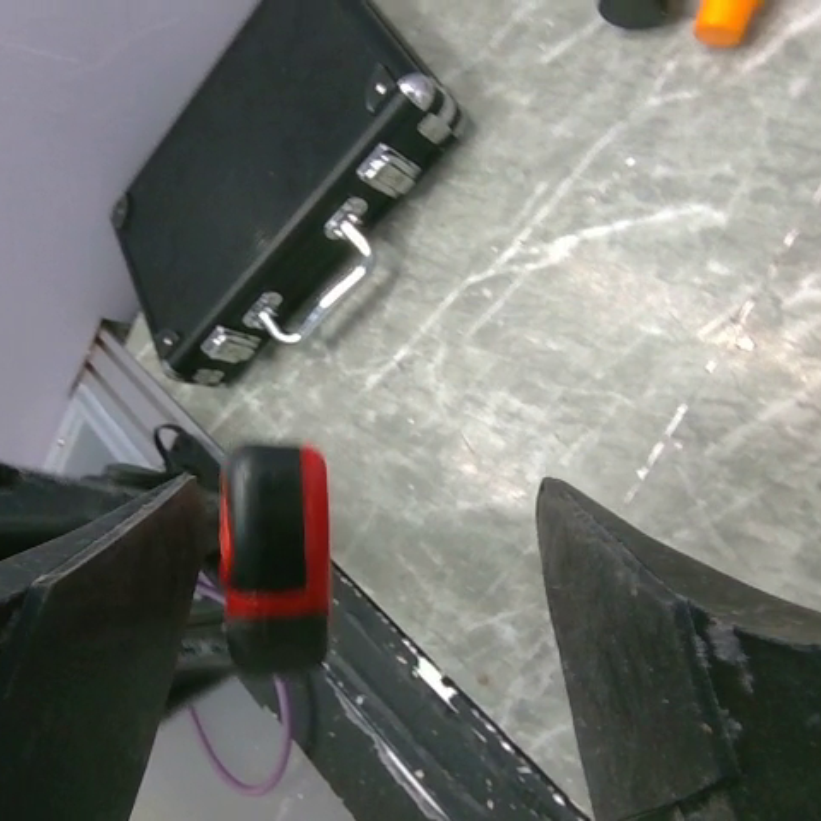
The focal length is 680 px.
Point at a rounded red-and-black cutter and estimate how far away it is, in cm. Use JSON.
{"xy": [276, 556], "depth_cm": 9.8}
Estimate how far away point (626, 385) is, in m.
0.37
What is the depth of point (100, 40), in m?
0.57
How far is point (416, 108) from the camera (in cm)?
42.5
